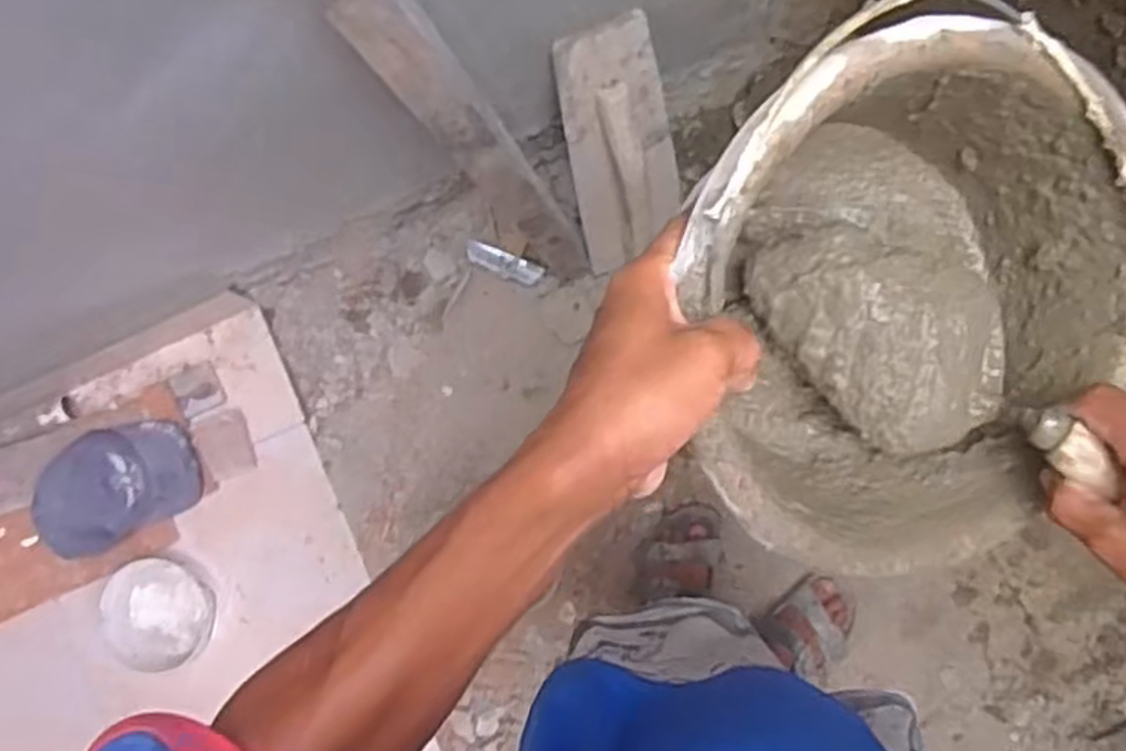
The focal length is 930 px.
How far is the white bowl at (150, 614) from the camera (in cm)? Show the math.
Edges: (98, 614), (216, 614)
Actual size ≈ 18.8 cm
Size in the image = 216 - 98 = 118 px
Depth = focal length * actual size / size in the image = 930 * 18.8 / 118 = 148.2 cm
